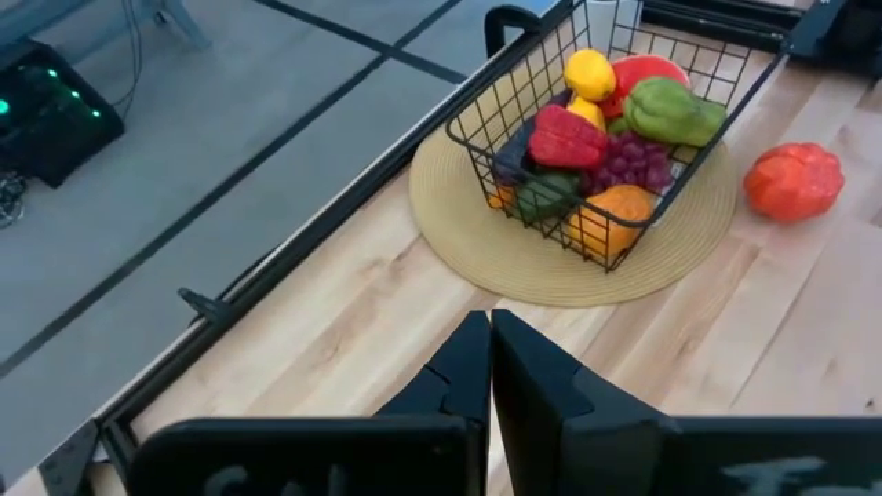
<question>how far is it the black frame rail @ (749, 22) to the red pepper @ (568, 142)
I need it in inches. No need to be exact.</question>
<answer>Measured point to point, the black frame rail @ (749, 22) and the red pepper @ (568, 142) are 15 inches apart.</answer>
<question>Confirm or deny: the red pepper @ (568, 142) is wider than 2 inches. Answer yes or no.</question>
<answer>Yes.</answer>
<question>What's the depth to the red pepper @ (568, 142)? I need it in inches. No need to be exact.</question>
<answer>Along the camera's viewing axis, the red pepper @ (568, 142) is 18 inches out.</answer>
